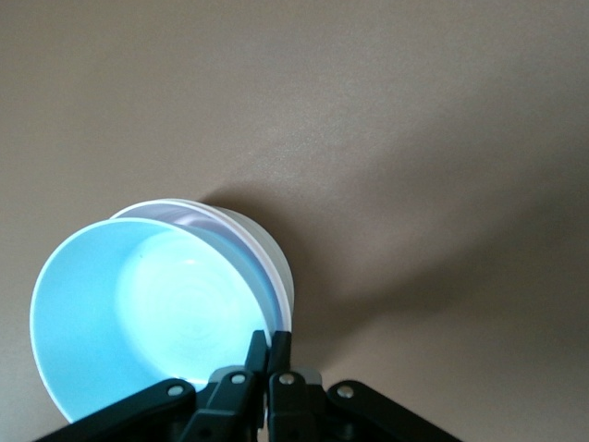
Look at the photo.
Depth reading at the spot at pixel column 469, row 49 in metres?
0.170
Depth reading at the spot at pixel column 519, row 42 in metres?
0.164
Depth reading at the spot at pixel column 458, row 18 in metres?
0.169
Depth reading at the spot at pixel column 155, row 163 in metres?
0.225
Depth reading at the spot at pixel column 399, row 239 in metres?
0.192
